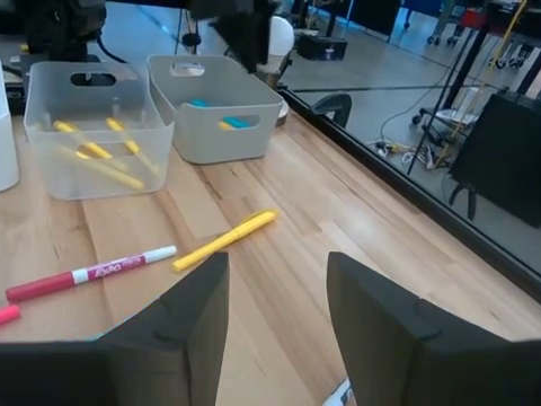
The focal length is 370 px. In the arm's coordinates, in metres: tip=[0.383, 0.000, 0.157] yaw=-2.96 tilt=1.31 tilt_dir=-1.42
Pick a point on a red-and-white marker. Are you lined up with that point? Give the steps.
Red-and-white marker: pixel (94, 274)
Spot straight below the gripper: below the picture
Error right in the picture: about -0.115 m
Error up in the picture: about 0.130 m
Picture right, in the arm's axes = (cos(yaw), sin(yaw)) = (cos(-2.96), sin(-2.96)) = (-0.984, -0.181)
Picture up, in the arm's axes = (-sin(yaw), cos(yaw)) = (0.181, -0.984)
Move = error right * picture right + error up * picture up = -0.115 * (-0.984, -0.181) + 0.130 * (0.181, -0.984) = (0.137, -0.107) m
New position = tip + move = (0.383, 0.000) + (0.137, -0.107) = (0.520, -0.107) m
Distance to move = sqrt(0.137^2 + (-0.107)^2) = 0.174 m
Lined up (within 0.02 m)? 0.174 >= 0.02, so no
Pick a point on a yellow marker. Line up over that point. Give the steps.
Yellow marker: pixel (224, 239)
Spot straight below the gripper: below the picture
Error right in the picture: about -0.011 m
Error up in the picture: about 0.191 m
Picture right, in the arm's axes = (cos(yaw), sin(yaw)) = (cos(-2.96), sin(-2.96)) = (-0.984, -0.181)
Picture up, in the arm's axes = (-sin(yaw), cos(yaw)) = (0.181, -0.984)
Move = error right * picture right + error up * picture up = -0.011 * (-0.984, -0.181) + 0.191 * (0.181, -0.984) = (0.045, -0.186) m
New position = tip + move = (0.383, 0.000) + (0.045, -0.186) = (0.428, -0.186) m
Distance to move = sqrt(0.045^2 + (-0.186)^2) = 0.191 m
Lined up to begin with (within 0.02 m)? 0.191 >= 0.02, so no
